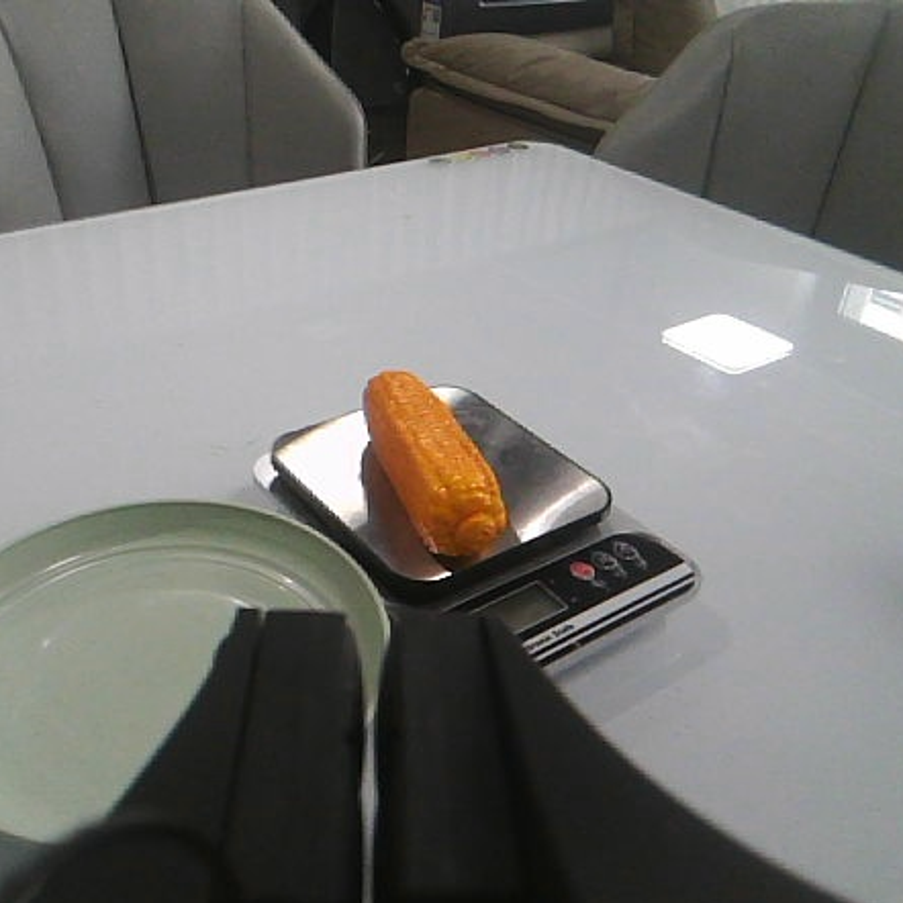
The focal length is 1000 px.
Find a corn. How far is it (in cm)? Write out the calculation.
Location: (448, 489)
Endpoints: (393, 482), (472, 440)
Apparent span = sqrt((472 - 393)^2 + (482 - 440)^2) = 89 px
True span: about 4.2 cm
Depth = focal length * true span / apparent span = 1000 * 4.2 / 89 = 47.2 cm
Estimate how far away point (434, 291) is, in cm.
79.8
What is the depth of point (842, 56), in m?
1.049
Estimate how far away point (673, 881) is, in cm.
6.6
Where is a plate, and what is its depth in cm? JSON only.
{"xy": [58, 662], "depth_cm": 43.1}
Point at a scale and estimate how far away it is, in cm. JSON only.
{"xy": [566, 581], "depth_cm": 46.9}
